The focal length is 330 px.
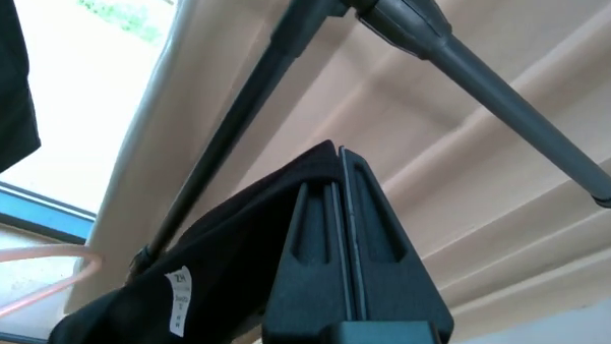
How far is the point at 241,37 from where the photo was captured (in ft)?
1.290

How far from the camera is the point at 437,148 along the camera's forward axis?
1.677ft

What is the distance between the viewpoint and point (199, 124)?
484mm

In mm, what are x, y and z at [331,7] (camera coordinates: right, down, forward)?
(15, -92, 184)

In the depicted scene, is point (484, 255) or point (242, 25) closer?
point (242, 25)

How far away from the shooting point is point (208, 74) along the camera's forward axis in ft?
1.396

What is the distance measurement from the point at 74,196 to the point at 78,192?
0.019 metres

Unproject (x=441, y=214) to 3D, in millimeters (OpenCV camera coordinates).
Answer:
(261, 81, 617)

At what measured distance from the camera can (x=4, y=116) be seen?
418 millimetres

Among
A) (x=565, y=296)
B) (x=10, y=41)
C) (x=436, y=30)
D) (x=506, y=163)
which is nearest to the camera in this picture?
(x=436, y=30)

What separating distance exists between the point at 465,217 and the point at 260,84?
530 mm

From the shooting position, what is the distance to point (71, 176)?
3.609 ft

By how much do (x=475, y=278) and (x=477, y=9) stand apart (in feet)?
1.926

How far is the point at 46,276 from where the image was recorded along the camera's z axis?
958mm

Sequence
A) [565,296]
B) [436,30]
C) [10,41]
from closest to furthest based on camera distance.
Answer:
[436,30] < [10,41] < [565,296]

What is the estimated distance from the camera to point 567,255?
619 millimetres

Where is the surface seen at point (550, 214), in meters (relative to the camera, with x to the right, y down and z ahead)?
(0.426, 0.073, 0.554)

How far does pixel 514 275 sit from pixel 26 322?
1.242m

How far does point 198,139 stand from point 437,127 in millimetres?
362

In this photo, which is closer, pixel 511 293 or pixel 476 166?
pixel 476 166

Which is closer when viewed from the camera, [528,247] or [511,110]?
[511,110]

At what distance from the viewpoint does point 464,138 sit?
0.496m

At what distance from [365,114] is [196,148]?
0.265 m
